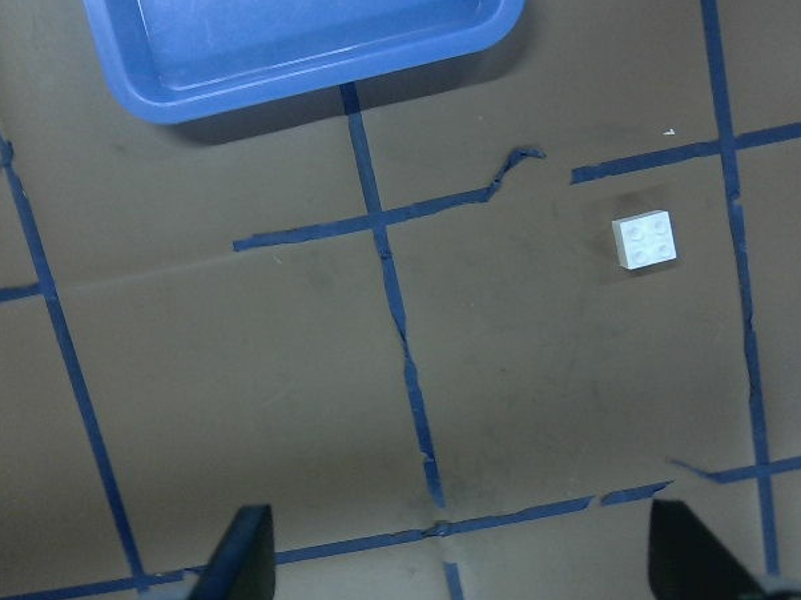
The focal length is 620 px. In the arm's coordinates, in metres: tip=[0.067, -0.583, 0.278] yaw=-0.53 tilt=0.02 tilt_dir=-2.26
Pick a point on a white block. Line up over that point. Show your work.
White block: at (644, 236)
Going straight down, the gripper lands at: (431, 326)
Offset right in the picture ≈ 0.140 m
Offset up in the picture ≈ 0.061 m
Picture right, in the arm's axes = (cos(yaw), sin(yaw)) = (cos(-0.53), sin(-0.53)) = (0.863, -0.506)
Picture up, in the arm's axes = (-sin(yaw), cos(yaw)) = (0.506, 0.863)
Move = offset right · picture right + offset up · picture up = 0.140 · (0.863, -0.506) + 0.061 · (0.506, 0.863) = (0.152, -0.018) m
Target = tip + move = (0.067, -0.583) + (0.152, -0.018) = (0.219, -0.601) m
Length of the move = √(0.152² + (-0.018)²) = 0.153 m
Lined up before moving (within 0.02 m)? 0.153 ≥ 0.02, so no
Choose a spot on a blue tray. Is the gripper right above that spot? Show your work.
Blue tray: at (189, 45)
Going straight down, the gripper lands at: (431, 326)
Offset right in the picture ≈ -0.156 m
Offset up in the picture ≈ 0.193 m
Picture right, in the arm's axes = (cos(yaw), sin(yaw)) = (cos(-0.53), sin(-0.53)) = (0.863, -0.506)
Picture up, in the arm's axes = (-sin(yaw), cos(yaw)) = (0.506, 0.863)
Move = offset right · picture right + offset up · picture up = -0.156 · (0.863, -0.506) + 0.193 · (0.506, 0.863) = (-0.037, 0.245) m
Target = tip + move = (0.067, -0.583) + (-0.037, 0.245) = (0.030, -0.338) m
Length of the move = √((-0.037)² + 0.245²) = 0.248 m
Lined up (within 0.02 m)? 0.248 ≥ 0.02, so no
